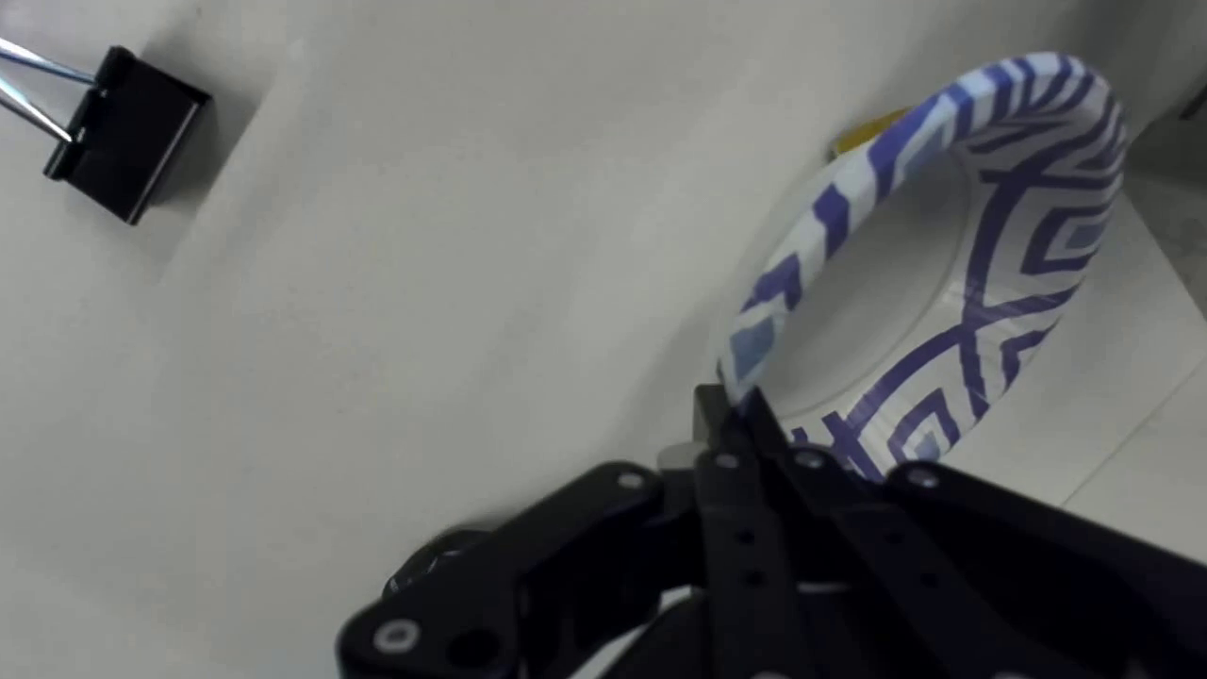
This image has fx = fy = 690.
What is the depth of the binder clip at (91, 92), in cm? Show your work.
Physical size ~ 3.2 cm
Edges: (45, 175), (117, 47)
Size in the image = sqrt((117 - 45)**2 + (175 - 47)**2) = 147 px
Distance = focal length * physical size / size in the image = 690 * 3.2 / 147 = 15.0 cm
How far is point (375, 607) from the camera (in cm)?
9.1
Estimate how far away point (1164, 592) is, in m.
0.093
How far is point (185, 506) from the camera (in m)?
0.209
